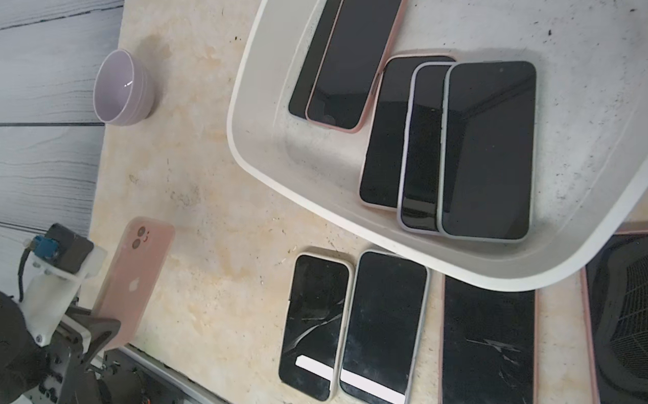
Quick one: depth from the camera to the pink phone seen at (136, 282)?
13.9 inches
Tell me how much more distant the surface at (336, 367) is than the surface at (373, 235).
2.9 inches
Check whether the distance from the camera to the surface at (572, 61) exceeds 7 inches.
Yes
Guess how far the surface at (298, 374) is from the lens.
15.5 inches
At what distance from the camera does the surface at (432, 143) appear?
13.7 inches
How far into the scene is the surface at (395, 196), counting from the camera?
14.3 inches
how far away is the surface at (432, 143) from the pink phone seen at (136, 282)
13.3 inches
